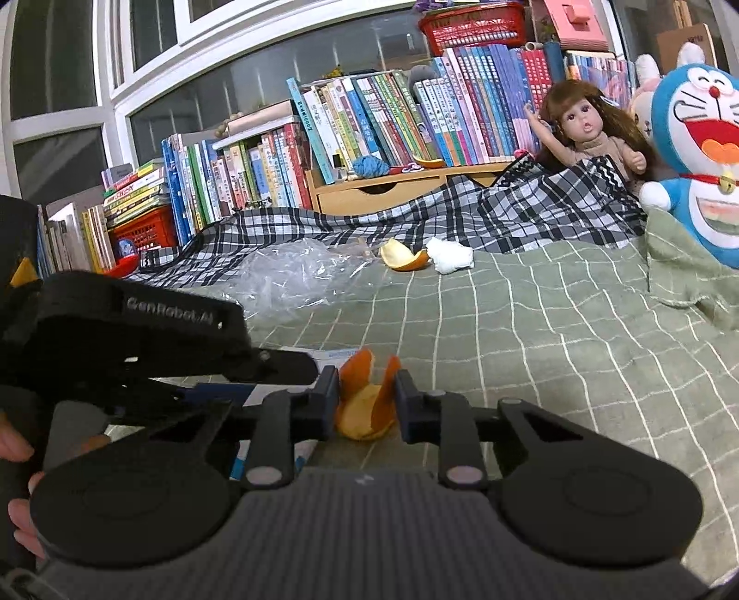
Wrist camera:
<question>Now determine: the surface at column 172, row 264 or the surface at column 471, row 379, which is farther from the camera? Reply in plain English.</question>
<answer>The more distant is the surface at column 172, row 264.</answer>
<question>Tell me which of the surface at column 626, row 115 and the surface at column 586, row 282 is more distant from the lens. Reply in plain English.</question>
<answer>The surface at column 626, row 115, it's more distant.</answer>
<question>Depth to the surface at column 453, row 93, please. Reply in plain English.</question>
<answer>About 53.1cm from the camera.</answer>
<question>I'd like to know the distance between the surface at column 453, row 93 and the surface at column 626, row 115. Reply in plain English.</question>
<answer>My estimate is 31.0cm.</answer>
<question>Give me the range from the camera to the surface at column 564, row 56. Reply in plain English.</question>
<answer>Estimated at 43.8cm.</answer>
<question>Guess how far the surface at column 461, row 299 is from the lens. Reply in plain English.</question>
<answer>Maybe 28.6cm.</answer>
